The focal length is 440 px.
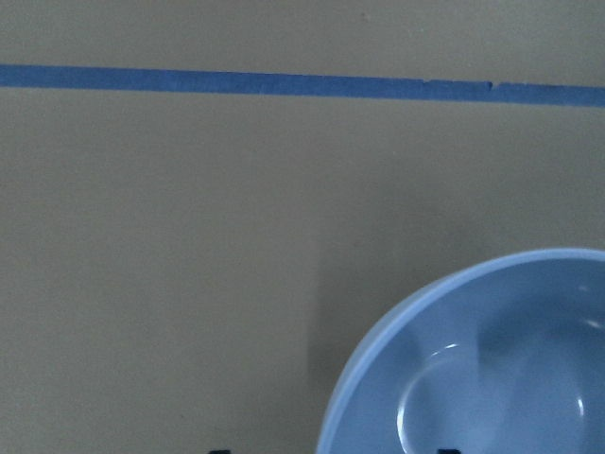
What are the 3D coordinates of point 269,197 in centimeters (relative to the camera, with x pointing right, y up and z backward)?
(-1.4, 1.4, -19.3)

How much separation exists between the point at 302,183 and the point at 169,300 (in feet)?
0.253

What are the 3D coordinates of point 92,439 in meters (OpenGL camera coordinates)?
(-0.089, -0.089, -0.186)

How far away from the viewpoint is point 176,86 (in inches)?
7.57

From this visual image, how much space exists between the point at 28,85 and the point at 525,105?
0.221 meters

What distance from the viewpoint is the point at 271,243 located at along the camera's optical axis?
193 mm

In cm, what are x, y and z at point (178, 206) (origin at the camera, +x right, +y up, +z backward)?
(-5.4, 1.0, -19.1)

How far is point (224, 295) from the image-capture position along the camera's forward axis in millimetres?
191

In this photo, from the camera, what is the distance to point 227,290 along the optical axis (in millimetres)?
191

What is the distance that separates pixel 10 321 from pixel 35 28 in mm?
126

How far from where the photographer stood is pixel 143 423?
0.615ft

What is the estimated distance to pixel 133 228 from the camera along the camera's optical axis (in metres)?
0.189

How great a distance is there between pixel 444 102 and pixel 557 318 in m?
0.105

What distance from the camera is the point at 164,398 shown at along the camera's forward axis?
0.617 feet

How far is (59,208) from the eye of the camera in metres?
0.188

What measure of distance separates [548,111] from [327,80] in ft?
0.340

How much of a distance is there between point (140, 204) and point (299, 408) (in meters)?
0.112

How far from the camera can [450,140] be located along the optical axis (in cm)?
19.9
